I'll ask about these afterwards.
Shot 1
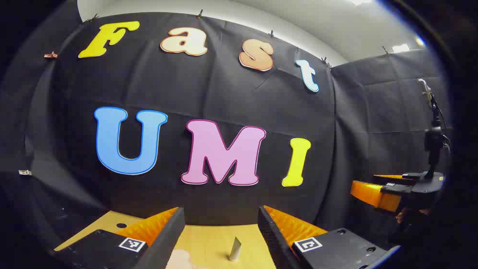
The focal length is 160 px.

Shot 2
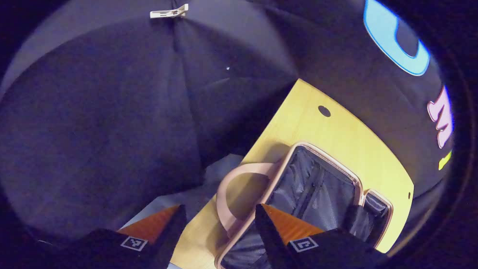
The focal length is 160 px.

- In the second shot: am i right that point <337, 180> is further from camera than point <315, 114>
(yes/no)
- no
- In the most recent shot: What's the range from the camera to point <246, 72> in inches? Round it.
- Depth: 21 inches.
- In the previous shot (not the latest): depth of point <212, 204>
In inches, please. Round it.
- That's 25 inches.
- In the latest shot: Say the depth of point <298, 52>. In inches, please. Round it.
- Depth: 18 inches.
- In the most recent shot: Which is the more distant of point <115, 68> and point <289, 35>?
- Point <289, 35> is further away.
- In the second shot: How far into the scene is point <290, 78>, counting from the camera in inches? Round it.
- Its depth is about 23 inches.
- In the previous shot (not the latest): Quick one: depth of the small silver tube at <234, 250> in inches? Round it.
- The camera is 15 inches from the small silver tube at <234, 250>.
